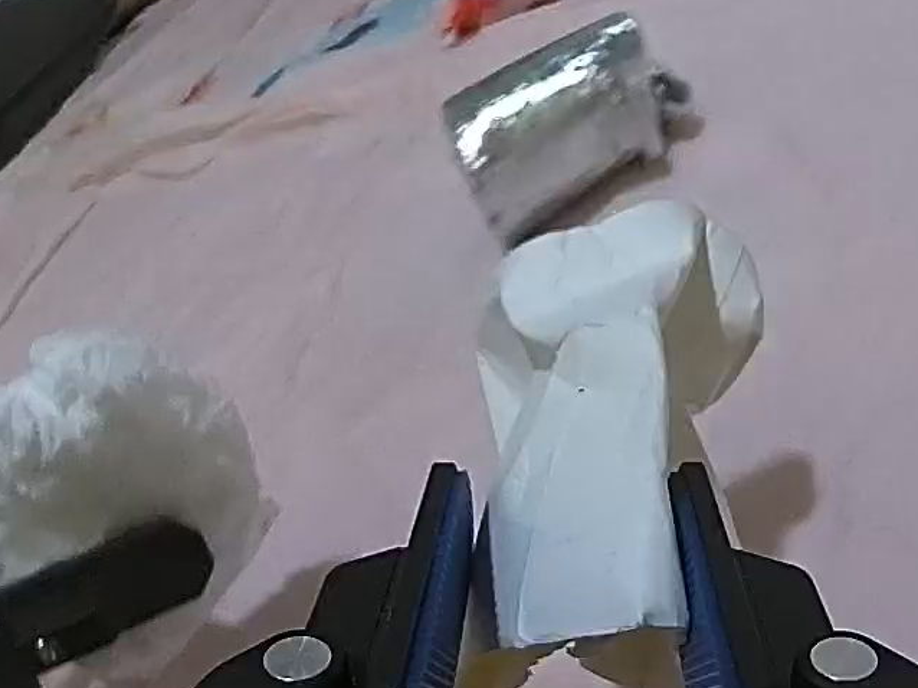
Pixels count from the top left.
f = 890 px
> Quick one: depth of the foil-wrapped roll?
about 28.6cm
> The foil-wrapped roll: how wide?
about 4.9cm
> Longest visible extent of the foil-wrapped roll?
about 7.3cm
